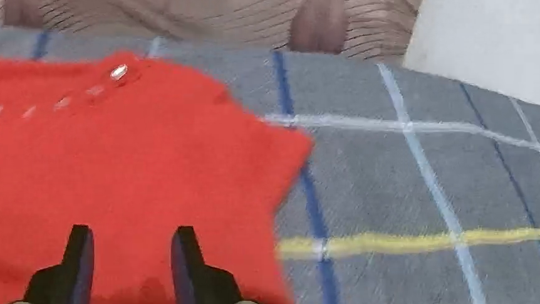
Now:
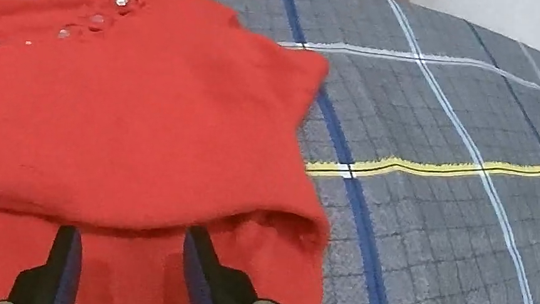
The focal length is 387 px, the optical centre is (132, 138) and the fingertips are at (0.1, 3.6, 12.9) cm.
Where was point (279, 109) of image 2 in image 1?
[260, 187]
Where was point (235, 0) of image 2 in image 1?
[228, 71]
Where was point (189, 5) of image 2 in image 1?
[183, 77]
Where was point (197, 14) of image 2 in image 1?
[191, 86]
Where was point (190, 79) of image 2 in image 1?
[178, 159]
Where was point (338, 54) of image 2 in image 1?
[324, 128]
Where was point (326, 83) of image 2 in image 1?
[308, 160]
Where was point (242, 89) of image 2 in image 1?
[227, 166]
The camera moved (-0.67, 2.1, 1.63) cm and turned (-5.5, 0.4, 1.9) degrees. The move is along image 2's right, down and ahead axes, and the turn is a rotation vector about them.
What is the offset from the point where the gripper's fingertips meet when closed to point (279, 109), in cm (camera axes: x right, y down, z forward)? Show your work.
Match in image 1: (260, 187)
Lens distortion: too large to triangulate
Depth ≈ 16.9 cm
Right of the camera ≈ 6.8 cm
Down from the camera ≈ -1.3 cm
From the fingertips = (right, down, depth) − fingertips = (6.8, -1.3, 16.9) − (0.1, 3.6, 12.9) = (6.7, -4.9, 4.0) cm
Would the fingertips close on that exact spot? no
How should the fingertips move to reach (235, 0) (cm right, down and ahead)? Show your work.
Match in image 1: (228, 71)
Lens distortion: too large to triangulate
Depth ≈ 27.8 cm
Right of the camera ≈ 7.9 cm
Down from the camera ≈ -10.7 cm
From the fingertips = (right, down, depth) − fingertips = (7.9, -10.7, 27.8) − (0.1, 3.6, 12.9) = (7.8, -14.3, 14.9) cm
Would the fingertips close on that exact spot? no
